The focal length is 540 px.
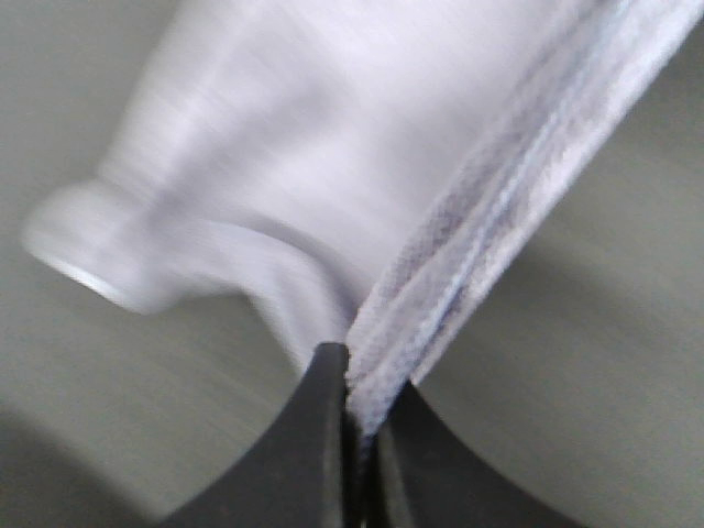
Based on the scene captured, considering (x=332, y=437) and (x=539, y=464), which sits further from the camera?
(x=539, y=464)

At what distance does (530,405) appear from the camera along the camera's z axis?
0.225m

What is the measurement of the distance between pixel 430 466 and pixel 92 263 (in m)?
0.253

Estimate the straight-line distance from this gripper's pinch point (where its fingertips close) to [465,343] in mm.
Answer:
124

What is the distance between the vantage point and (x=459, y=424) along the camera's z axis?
0.760 ft

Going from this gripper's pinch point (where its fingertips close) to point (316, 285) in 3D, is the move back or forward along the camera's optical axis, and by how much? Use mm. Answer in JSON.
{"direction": "forward", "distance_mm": 121}

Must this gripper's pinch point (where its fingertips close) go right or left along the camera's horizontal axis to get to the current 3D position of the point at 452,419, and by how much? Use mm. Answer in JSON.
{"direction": "right", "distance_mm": 44}

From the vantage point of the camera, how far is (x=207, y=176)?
0.266 m

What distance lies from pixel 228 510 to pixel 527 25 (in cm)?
22.7

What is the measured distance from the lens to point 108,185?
0.937ft

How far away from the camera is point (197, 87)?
272mm

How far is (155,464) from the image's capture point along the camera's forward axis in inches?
10.59

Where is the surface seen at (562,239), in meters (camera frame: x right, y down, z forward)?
(0.088, 0.000, 0.227)

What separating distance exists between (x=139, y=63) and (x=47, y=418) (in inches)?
7.74

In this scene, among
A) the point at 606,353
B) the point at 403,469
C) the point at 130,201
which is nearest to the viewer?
the point at 403,469

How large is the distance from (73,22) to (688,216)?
0.327m

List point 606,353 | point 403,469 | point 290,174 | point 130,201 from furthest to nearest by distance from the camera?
point 130,201, point 290,174, point 606,353, point 403,469

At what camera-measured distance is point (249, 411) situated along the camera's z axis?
0.848ft

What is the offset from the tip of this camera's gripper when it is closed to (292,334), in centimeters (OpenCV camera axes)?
(-2.6, 1.1, 12.6)

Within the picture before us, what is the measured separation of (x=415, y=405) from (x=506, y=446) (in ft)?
0.518

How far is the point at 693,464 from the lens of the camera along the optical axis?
0.207 m

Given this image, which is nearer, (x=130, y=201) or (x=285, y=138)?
(x=285, y=138)

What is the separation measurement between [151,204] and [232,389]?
101 millimetres

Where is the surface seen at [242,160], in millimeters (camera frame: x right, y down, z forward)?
(-51, -38, 260)

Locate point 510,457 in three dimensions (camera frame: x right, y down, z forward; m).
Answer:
(0.066, 0.089, 0.225)

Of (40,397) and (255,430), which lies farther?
(40,397)

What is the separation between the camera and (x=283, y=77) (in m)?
0.258
